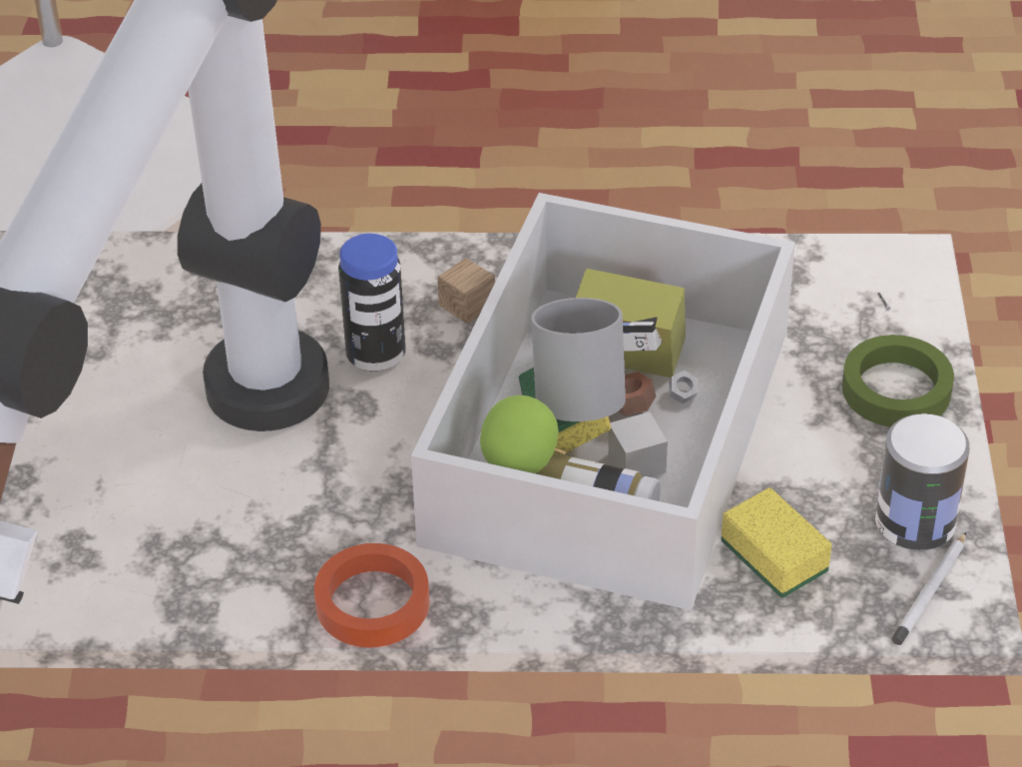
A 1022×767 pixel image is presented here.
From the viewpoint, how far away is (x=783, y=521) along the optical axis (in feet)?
6.852

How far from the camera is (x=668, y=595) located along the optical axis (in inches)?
81.13

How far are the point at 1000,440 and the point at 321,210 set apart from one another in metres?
1.107

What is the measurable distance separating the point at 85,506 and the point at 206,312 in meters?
0.283

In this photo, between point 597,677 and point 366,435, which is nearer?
point 366,435

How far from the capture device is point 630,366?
2.279 meters

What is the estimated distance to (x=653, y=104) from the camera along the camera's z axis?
3.791m

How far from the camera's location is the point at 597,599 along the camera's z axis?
81.70 inches

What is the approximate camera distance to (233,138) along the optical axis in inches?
79.07

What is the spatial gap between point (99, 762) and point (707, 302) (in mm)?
1044

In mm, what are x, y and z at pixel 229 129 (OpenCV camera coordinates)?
(-244, -220, 2001)

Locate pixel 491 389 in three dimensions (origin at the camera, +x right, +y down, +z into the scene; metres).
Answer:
(-0.019, 0.006, 2.231)

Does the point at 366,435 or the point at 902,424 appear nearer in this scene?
the point at 902,424

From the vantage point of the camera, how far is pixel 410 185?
365.0cm

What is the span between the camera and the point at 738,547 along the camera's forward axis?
2.100 m

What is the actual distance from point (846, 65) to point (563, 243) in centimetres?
166.8
